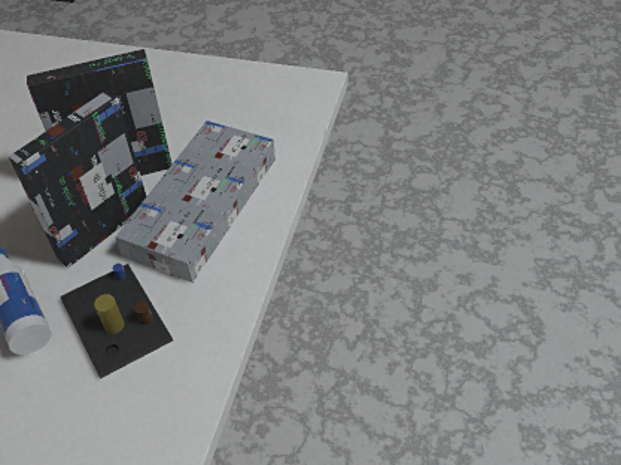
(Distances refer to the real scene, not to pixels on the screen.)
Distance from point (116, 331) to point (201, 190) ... 218 millimeters
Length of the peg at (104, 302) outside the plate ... 47 millimeters
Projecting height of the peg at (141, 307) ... 25 millimeters
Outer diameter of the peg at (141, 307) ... 17 millimeters
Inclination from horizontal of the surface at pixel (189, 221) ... 0°
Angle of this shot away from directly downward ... 40°
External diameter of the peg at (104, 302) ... 24 millimeters
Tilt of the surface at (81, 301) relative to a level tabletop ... 0°
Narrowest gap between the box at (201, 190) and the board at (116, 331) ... 10 millimeters
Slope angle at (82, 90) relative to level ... 90°
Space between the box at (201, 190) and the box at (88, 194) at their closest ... 16 millimeters
